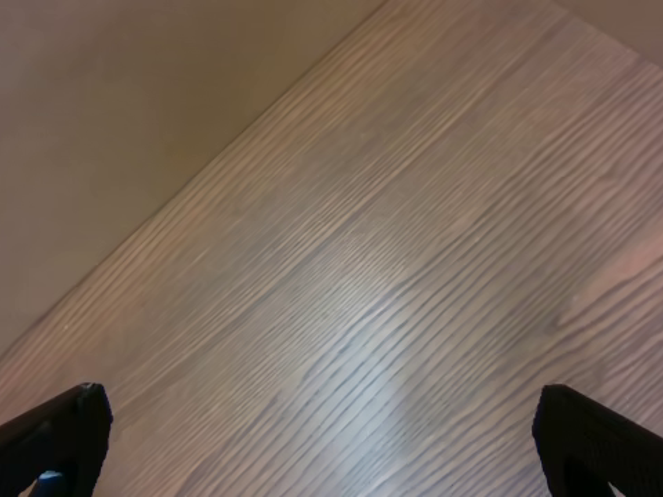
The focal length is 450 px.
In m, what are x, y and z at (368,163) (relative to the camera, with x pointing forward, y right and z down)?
(0.482, 0.039, -0.091)

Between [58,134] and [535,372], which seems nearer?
[58,134]

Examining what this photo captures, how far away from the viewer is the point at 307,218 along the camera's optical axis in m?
0.481

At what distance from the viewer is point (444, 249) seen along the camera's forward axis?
0.445 meters

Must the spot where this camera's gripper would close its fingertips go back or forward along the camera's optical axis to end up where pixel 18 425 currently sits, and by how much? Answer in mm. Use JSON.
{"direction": "back", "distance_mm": 25}

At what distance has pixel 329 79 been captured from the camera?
516mm

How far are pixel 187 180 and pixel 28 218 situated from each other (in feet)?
0.556

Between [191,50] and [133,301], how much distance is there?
0.279 metres

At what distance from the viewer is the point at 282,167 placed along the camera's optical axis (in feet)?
1.646

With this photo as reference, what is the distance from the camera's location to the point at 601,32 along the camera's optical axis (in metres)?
0.465

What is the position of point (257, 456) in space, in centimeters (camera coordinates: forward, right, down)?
(43.3, -7.2, 20.2)

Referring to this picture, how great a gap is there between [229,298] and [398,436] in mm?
217

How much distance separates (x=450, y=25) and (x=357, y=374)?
15.43 inches

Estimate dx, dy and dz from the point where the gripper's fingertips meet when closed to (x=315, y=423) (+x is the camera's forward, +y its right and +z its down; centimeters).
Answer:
(33.5, -1.2, 13.3)

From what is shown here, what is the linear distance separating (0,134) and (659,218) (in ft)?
1.823

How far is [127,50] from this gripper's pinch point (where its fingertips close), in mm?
356

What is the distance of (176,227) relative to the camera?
0.511m

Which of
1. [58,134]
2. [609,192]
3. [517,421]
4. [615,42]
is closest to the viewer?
[58,134]

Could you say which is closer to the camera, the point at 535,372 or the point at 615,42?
the point at 535,372

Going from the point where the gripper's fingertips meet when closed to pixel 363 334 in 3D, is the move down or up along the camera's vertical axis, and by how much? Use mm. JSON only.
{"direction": "down", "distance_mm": 50}

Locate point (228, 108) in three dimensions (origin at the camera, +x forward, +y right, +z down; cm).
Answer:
(47.8, -11.1, -15.1)

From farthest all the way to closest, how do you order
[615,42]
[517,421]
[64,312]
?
[64,312]
[615,42]
[517,421]

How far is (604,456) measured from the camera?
0.074 metres

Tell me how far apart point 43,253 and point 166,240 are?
0.123 m

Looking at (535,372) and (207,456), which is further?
(207,456)

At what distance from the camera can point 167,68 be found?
0.388 meters

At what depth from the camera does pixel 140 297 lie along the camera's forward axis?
50.0 cm
